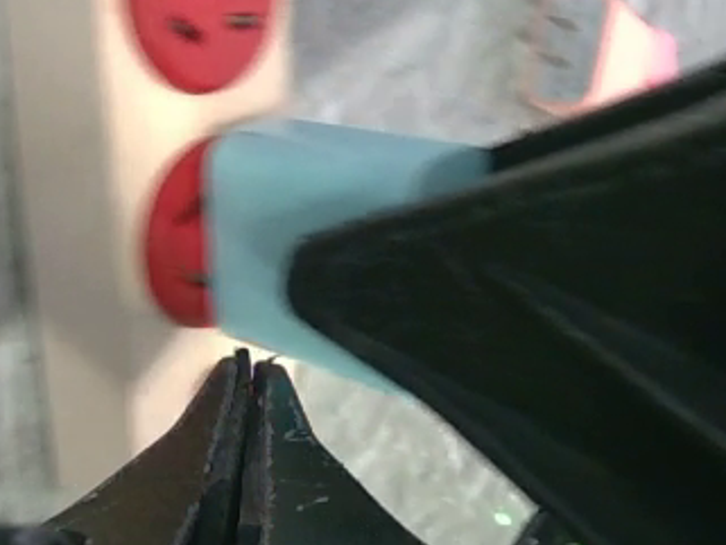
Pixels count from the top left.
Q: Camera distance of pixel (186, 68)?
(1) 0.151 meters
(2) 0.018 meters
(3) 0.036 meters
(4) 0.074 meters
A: (1)
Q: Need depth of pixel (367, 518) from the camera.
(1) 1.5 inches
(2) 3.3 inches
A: (2)
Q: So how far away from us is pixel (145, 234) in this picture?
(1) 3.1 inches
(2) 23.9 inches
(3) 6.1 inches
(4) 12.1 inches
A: (3)
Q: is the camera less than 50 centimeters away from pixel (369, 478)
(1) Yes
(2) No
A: (1)
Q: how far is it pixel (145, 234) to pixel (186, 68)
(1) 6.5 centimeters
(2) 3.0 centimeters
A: (2)
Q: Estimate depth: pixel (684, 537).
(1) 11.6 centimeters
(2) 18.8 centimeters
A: (1)
